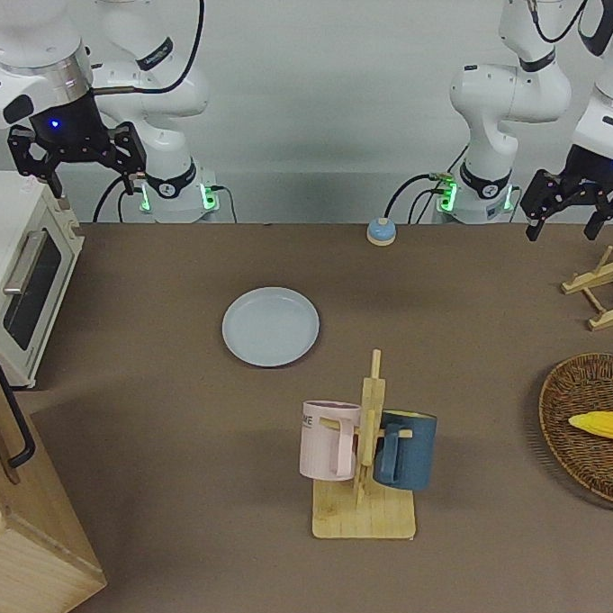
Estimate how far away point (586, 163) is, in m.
0.681
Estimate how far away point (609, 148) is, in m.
0.607
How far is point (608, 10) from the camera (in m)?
0.611
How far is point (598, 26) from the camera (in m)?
0.627
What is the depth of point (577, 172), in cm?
69.5
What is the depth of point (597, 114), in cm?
62.2
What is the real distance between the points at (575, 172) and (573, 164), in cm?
1.0
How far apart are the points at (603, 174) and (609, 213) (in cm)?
10.2
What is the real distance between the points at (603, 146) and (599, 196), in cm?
13.1
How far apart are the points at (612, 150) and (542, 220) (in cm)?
15.4
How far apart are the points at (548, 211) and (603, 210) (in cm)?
7.7
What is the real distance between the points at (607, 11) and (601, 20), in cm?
1.0
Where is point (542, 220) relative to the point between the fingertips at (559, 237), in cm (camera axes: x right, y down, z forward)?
-4.2, -1.6, -4.6
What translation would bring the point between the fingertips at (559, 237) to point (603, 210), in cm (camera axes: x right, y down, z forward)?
4.0, -2.9, -4.9
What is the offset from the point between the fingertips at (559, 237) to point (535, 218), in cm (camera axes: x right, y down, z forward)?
-5.1, -1.9, -4.5
